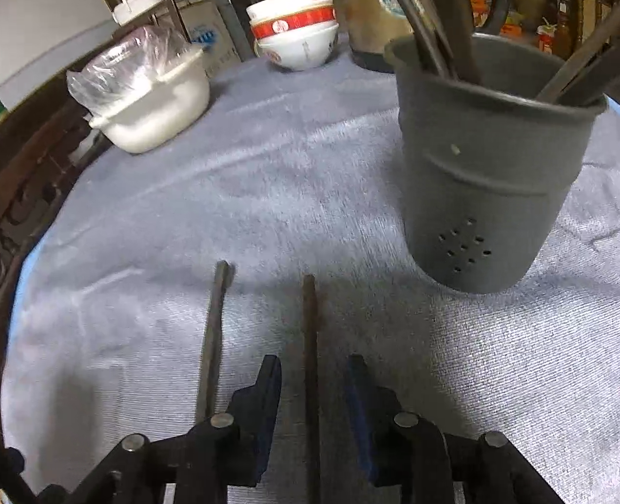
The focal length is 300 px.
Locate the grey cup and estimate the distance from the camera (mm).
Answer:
(490, 175), 76 mm

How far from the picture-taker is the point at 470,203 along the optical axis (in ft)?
0.291

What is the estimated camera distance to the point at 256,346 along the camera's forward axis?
0.462 ft

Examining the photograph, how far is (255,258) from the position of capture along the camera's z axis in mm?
175

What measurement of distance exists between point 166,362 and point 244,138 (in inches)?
8.44

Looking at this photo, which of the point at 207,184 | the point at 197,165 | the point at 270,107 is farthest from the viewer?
the point at 270,107

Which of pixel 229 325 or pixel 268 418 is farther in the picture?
pixel 229 325

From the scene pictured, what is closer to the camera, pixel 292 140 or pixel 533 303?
pixel 533 303

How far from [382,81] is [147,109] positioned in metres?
0.269

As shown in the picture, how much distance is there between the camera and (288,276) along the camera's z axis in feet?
0.528

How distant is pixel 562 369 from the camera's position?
0.302ft

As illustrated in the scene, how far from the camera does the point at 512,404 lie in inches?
3.66

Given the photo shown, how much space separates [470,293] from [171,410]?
16.2cm

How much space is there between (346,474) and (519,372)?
8.6 cm

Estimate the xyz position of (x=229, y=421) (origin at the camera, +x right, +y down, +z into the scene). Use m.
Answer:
(-0.023, 0.048, 0.073)

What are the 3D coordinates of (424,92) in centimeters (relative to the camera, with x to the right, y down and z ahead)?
(3.2, -4.7, 7.3)

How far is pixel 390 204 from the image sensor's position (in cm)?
17.4

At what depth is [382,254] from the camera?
154 mm

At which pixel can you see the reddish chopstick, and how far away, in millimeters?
(311, 340), 135 millimeters
